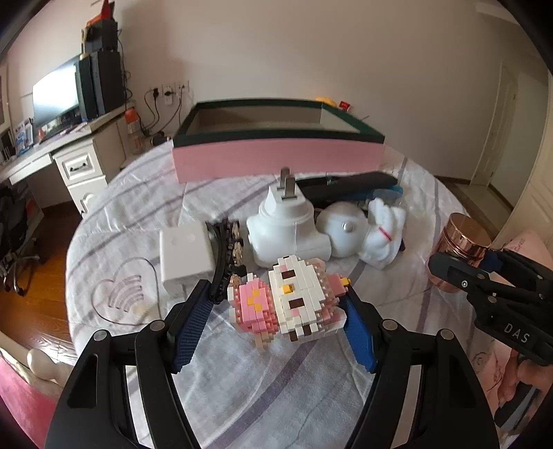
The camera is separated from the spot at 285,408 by 82mm.
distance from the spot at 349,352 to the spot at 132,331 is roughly 139mm
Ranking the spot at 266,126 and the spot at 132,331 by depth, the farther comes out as the spot at 266,126.
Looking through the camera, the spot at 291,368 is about 100mm away.
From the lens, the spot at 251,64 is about 985mm away.
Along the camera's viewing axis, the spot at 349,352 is 107mm out.
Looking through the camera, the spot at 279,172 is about 260mm away.
